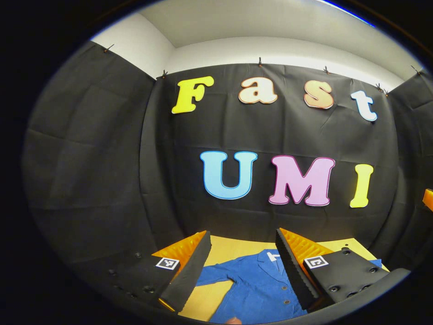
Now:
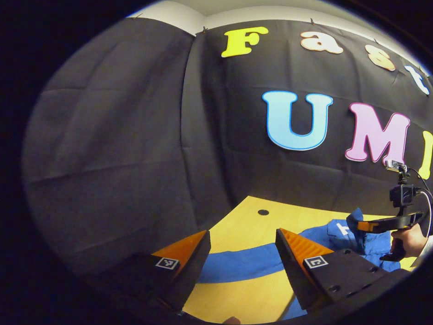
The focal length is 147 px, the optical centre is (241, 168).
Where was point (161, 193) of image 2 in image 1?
[128, 229]
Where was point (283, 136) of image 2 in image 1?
[217, 189]
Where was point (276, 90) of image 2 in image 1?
[211, 150]
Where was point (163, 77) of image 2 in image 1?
[126, 133]
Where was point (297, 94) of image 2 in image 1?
[227, 153]
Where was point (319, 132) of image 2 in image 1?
[245, 184]
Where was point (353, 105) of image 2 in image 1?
[274, 159]
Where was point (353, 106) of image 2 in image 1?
[274, 159]
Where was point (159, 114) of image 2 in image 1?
[124, 166]
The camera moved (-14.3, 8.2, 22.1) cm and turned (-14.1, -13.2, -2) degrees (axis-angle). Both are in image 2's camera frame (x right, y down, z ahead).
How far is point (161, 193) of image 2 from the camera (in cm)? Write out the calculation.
Same point in image 1: (128, 229)
Lens distortion: too large to triangulate
Estimated depth ≈ 68.9 cm
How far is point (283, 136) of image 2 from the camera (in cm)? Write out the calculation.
Same point in image 1: (217, 189)
Lens distortion: too large to triangulate
Estimated depth ≈ 65.4 cm
